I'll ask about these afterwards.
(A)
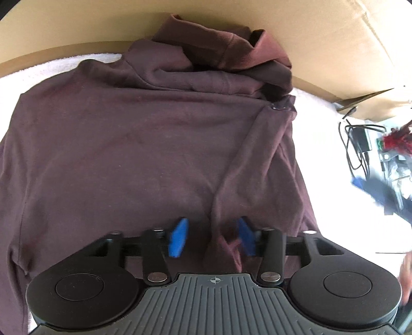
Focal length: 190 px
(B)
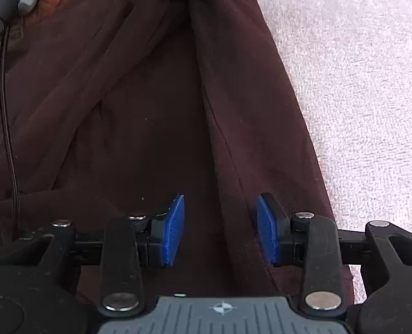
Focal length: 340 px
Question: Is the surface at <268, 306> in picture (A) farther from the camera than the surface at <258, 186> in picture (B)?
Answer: no

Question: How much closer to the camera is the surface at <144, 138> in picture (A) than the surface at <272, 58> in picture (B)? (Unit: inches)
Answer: 2.8

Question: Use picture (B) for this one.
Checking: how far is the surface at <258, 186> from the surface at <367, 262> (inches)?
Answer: 3.8

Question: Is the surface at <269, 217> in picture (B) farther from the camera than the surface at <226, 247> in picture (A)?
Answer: no

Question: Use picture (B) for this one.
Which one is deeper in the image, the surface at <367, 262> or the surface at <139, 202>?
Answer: surface at <139, 202>

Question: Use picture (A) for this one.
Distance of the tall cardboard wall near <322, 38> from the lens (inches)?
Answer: 5.6

